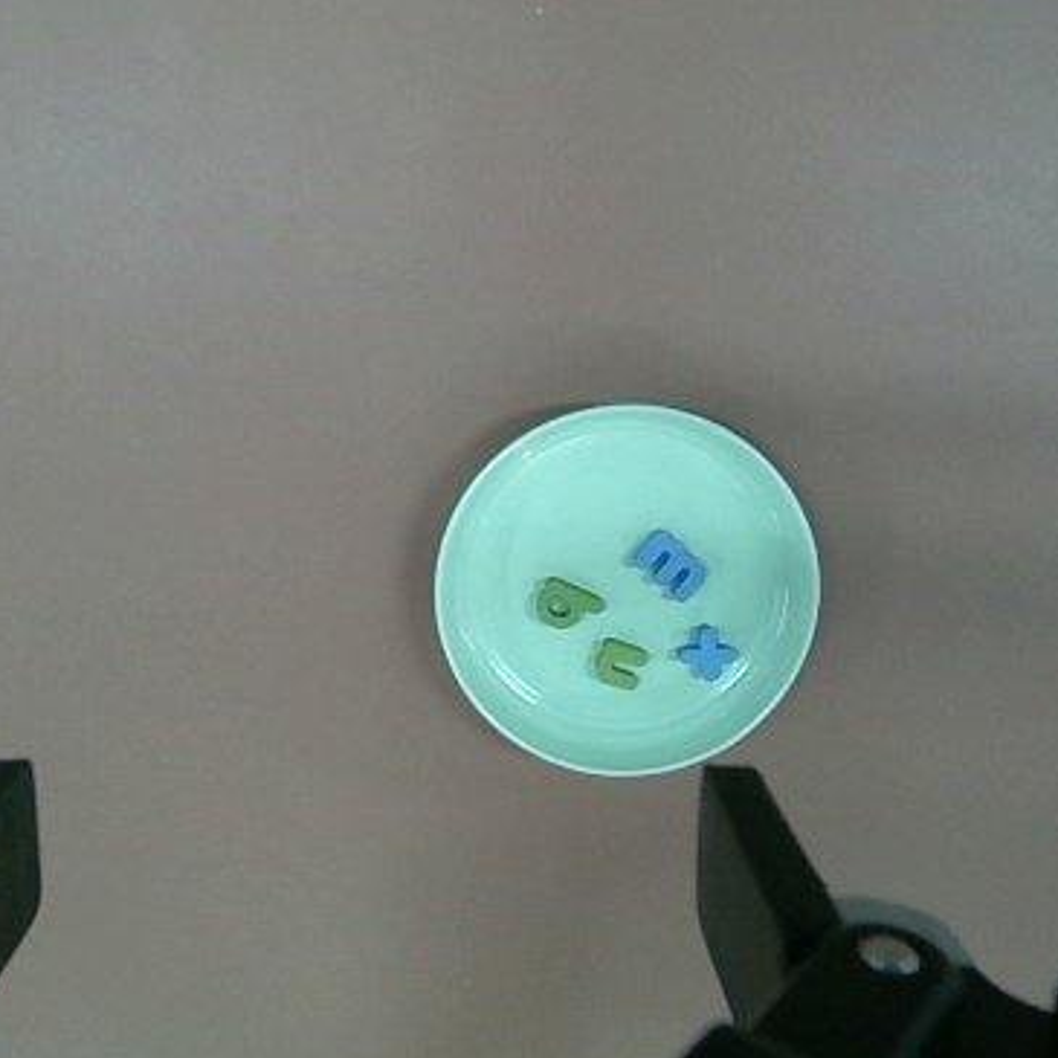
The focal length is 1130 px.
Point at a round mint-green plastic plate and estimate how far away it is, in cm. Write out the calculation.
Position in the image: (581, 491)
Edge pixels: (436, 591), (818, 591)
Size in pixels = 818 - 436 = 382 px
Real size ≈ 19.9 cm
Depth = focal length · real size / size in pixels = 1130 · 19.9 / 382 = 58.9 cm
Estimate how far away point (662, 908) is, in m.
0.634
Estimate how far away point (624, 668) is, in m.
0.608
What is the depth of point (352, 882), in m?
0.635
